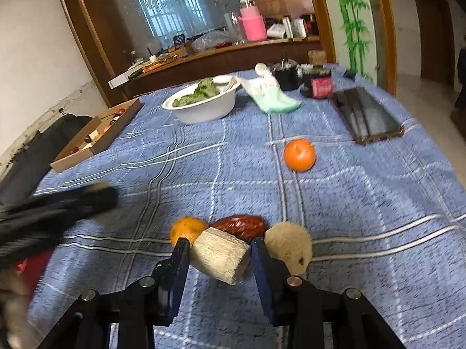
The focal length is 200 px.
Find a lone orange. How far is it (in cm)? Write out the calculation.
Location: (299, 155)
Endpoints: (295, 138), (303, 172)
Span in the image = √((303 - 295)² + (172 - 138)²) = 35 px
Real span ≈ 3.5 cm
Distance from the camera = focal length × real span / span in the image = 200 × 3.5 / 35 = 20.0 cm
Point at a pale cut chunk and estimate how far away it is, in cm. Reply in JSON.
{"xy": [221, 256], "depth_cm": 10.8}
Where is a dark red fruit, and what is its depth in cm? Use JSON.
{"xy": [242, 227], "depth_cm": 15.2}
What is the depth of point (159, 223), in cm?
20.7
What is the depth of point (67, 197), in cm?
11.8
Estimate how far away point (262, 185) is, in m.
0.202
